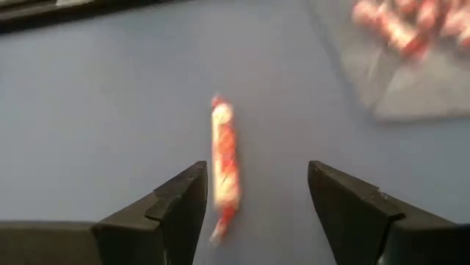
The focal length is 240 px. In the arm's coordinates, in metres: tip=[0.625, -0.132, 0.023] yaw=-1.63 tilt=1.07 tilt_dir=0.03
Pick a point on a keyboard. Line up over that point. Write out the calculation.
Keyboard: pixel (25, 14)
Spot straight below the gripper: (259, 180)
Offset right in the picture ≈ -0.271 m
Offset up in the picture ≈ 0.244 m
Picture right, in the arm's axes = (cos(yaw), sin(yaw)) = (cos(-1.63), sin(-1.63)) = (-0.059, -0.998)
Picture up, in the arm's axes = (-sin(yaw), cos(yaw)) = (0.998, -0.059)
Move = offset right · picture right + offset up · picture up = -0.271 · (-0.059, -0.998) + 0.244 · (0.998, -0.059) = (0.260, 0.256) m
New position = tip + move = (0.625, -0.132) + (0.260, 0.256) = (0.885, 0.124) m
Distance to move = √(0.260² + 0.256²) = 0.365 m
Lined up before the move (within 0.02 m)? 0.365 ≥ 0.02, so no
